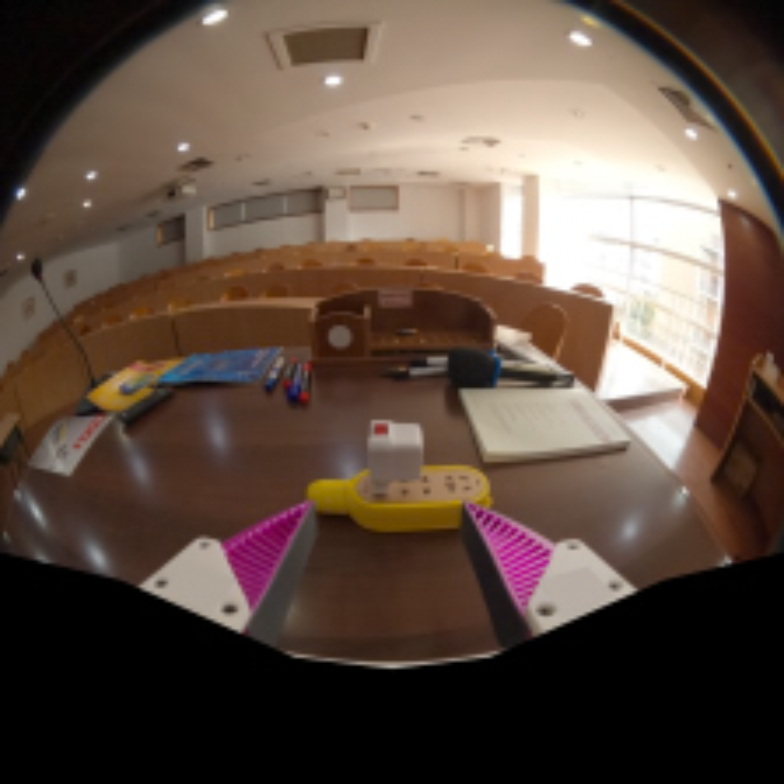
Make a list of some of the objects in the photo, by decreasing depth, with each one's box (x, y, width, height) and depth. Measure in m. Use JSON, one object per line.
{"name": "wooden chair", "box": [518, 304, 49, 56], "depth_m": 1.858}
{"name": "blue book", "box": [158, 346, 126, 39], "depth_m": 0.638}
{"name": "wooden desk organizer", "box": [312, 287, 185, 73], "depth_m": 0.628}
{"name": "black microphone", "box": [448, 346, 126, 42], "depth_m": 0.529}
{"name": "black remote control", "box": [116, 388, 56, 36], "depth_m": 0.488}
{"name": "white paper notebook", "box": [458, 388, 172, 74], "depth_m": 0.424}

